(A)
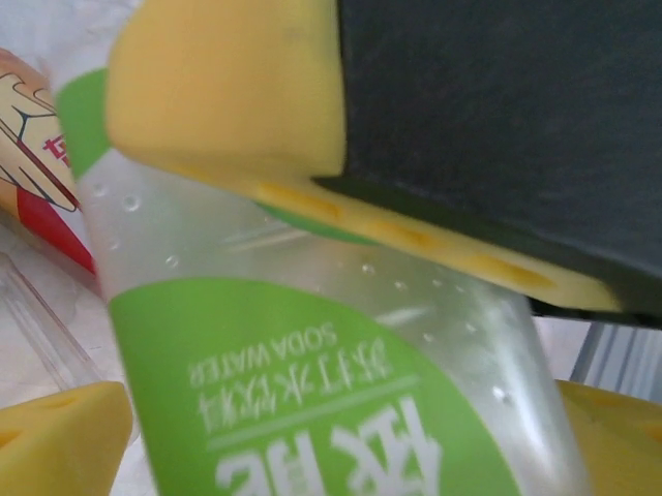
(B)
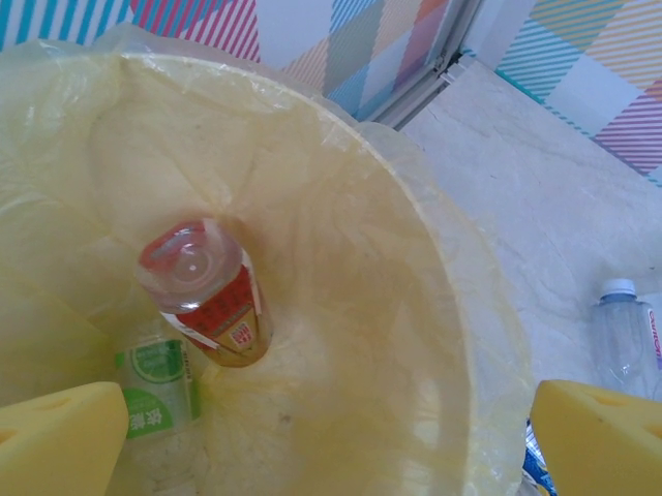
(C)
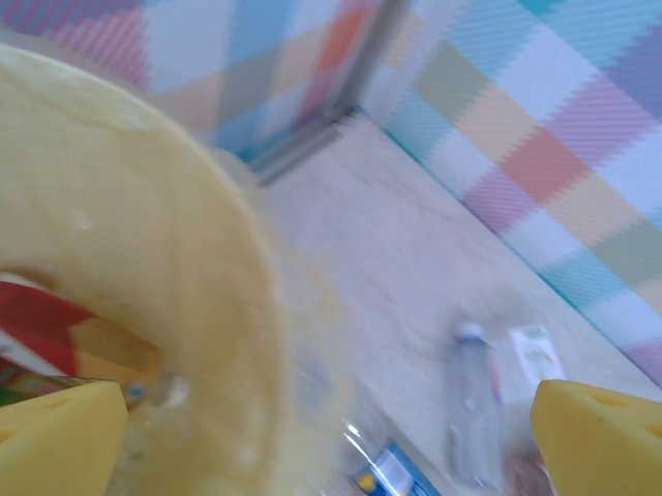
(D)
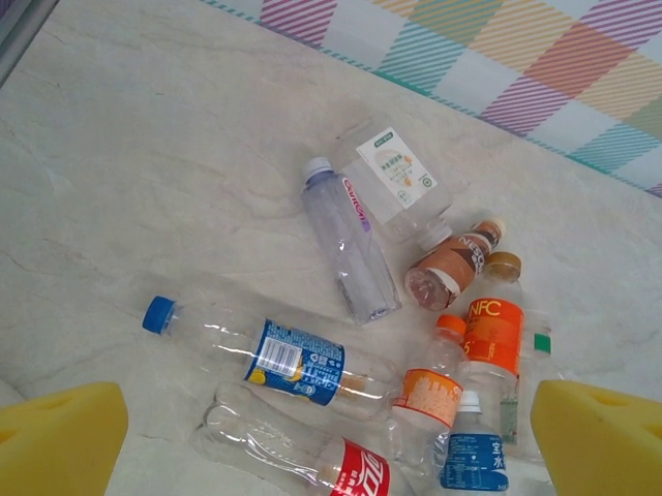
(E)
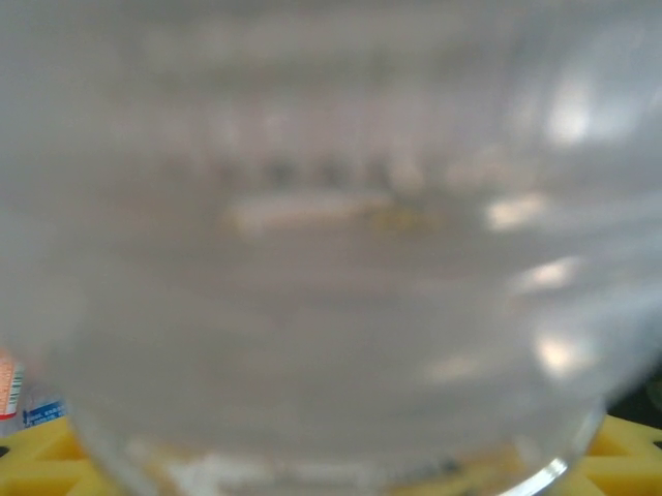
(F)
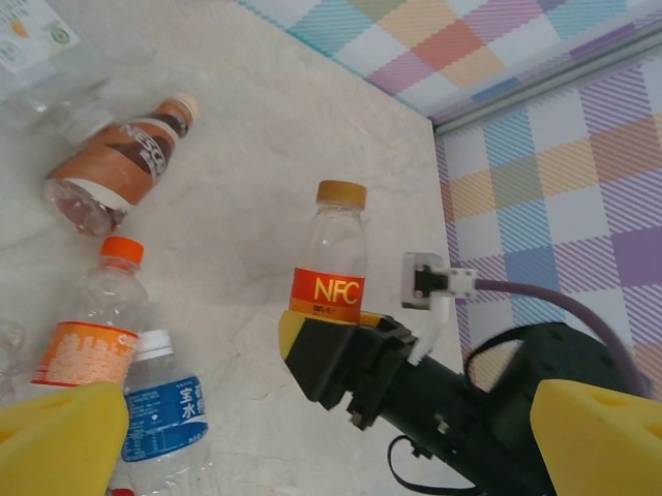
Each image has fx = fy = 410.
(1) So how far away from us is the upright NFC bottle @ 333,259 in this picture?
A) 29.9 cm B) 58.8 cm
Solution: A) 29.9 cm
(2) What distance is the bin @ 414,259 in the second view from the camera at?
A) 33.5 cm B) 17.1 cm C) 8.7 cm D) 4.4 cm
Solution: B) 17.1 cm
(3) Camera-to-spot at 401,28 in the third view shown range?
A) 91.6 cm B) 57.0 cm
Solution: B) 57.0 cm
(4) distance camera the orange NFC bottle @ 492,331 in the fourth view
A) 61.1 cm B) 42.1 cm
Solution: B) 42.1 cm
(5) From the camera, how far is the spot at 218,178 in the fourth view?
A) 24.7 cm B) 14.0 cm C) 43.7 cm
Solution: C) 43.7 cm
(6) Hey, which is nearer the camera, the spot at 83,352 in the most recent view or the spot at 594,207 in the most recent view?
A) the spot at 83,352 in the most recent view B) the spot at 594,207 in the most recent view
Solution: A) the spot at 83,352 in the most recent view
